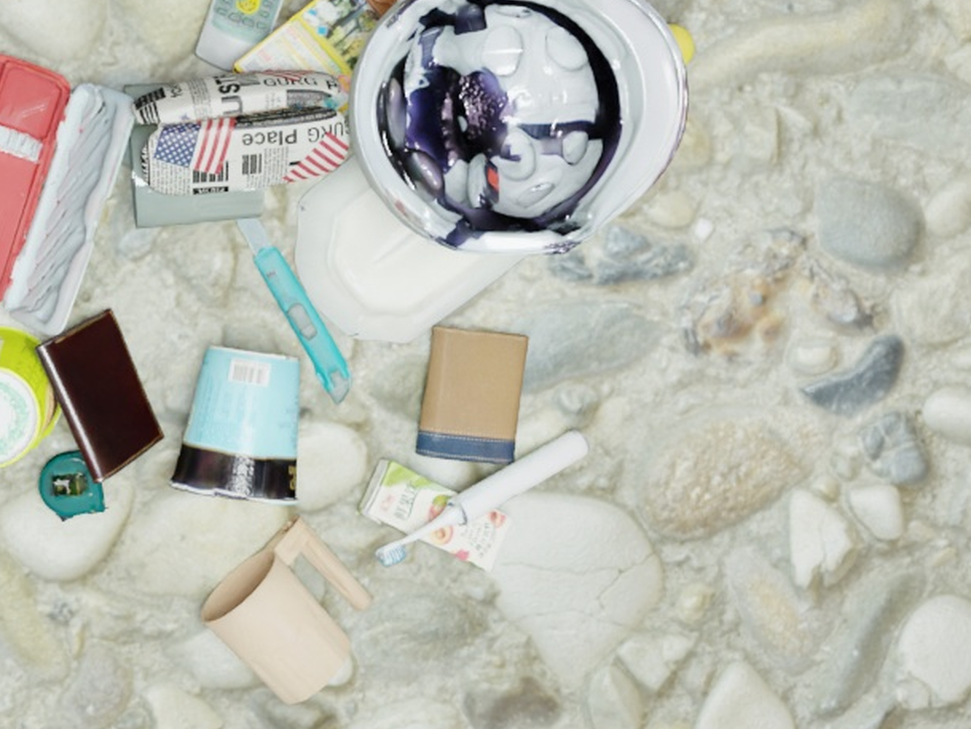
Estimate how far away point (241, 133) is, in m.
1.091
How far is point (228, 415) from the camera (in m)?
1.150
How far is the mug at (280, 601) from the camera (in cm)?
124.5
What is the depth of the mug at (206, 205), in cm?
118.6
